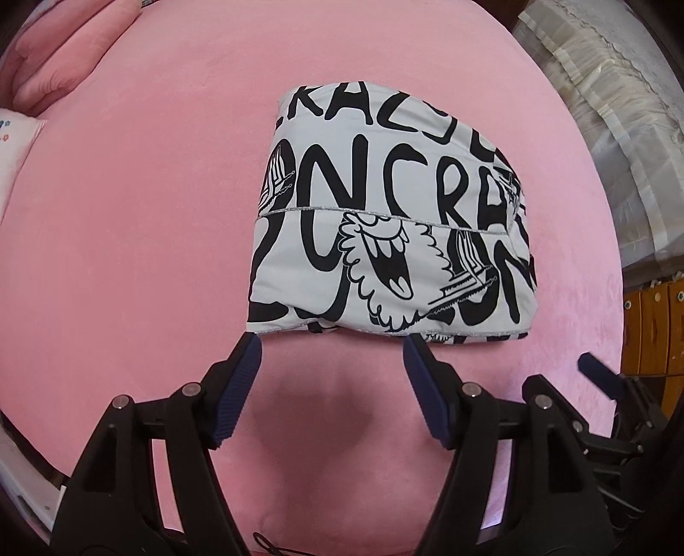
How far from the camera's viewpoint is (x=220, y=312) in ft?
0.841

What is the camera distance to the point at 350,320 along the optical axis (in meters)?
0.246

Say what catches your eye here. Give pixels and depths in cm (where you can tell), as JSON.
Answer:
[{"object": "pale curtain", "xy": [620, 128]}, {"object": "pink bed cover", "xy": [128, 257], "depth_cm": 26.0}, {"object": "wooden cabinet", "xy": [654, 334]}]

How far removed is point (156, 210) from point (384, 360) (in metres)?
0.333

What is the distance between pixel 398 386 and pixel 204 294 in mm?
229

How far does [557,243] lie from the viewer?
324 mm

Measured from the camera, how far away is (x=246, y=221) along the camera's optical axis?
0.282 metres

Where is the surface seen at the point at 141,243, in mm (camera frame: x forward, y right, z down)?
(265, -249, -39)

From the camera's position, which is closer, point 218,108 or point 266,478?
point 266,478

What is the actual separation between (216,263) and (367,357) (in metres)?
0.189

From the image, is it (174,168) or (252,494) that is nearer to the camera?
(252,494)

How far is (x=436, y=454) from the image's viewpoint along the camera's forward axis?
0.241m

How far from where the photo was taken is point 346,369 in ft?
0.836

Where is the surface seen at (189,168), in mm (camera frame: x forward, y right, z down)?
(292, -199, -142)

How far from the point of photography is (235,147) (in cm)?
30.2

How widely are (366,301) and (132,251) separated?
0.297 metres

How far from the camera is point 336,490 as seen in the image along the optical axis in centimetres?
22.3
